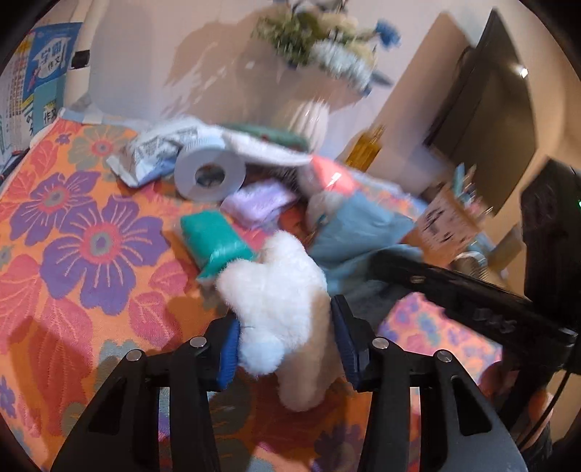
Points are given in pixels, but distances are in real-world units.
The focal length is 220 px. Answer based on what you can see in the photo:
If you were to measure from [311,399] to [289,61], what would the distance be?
468 millimetres

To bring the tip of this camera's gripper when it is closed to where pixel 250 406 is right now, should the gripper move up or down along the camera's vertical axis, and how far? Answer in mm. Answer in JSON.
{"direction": "down", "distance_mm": 62}

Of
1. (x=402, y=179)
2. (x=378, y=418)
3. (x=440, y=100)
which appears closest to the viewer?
(x=378, y=418)

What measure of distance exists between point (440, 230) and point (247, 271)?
29.6 cm

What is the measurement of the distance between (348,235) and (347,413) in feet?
0.436

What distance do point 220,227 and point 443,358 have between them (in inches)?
6.00

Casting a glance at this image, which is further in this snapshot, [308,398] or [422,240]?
[422,240]

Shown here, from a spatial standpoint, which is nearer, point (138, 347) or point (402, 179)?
point (138, 347)

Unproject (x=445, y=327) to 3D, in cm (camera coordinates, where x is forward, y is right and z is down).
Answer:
(22.7, 20.9, 11.3)

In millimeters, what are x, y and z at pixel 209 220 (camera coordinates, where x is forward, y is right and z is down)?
(156, -58, -16)

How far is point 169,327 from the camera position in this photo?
0.118 meters

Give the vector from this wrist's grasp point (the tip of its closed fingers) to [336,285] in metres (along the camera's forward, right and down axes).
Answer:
(0.022, 0.034, -0.005)

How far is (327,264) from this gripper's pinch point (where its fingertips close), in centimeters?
5.3

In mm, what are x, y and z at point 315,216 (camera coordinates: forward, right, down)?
(210, 26, -25)

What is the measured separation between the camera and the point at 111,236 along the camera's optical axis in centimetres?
13.7

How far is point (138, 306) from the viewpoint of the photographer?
4.59 inches

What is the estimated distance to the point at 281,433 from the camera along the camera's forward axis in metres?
0.097

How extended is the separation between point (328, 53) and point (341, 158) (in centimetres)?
31.1

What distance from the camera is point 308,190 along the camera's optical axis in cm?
23.6

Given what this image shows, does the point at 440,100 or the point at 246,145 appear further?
the point at 440,100

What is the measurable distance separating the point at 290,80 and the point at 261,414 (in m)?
0.474

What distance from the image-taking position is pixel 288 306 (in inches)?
4.10

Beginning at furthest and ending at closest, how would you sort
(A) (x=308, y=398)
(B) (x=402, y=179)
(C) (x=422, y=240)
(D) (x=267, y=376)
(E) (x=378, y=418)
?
(B) (x=402, y=179) > (C) (x=422, y=240) > (D) (x=267, y=376) > (A) (x=308, y=398) > (E) (x=378, y=418)

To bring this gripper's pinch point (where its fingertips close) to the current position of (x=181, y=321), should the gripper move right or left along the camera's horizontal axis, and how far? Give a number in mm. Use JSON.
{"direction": "left", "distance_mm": 68}

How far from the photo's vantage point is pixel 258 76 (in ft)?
1.057

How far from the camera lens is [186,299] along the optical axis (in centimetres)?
13.7

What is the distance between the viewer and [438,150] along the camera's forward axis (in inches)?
16.79
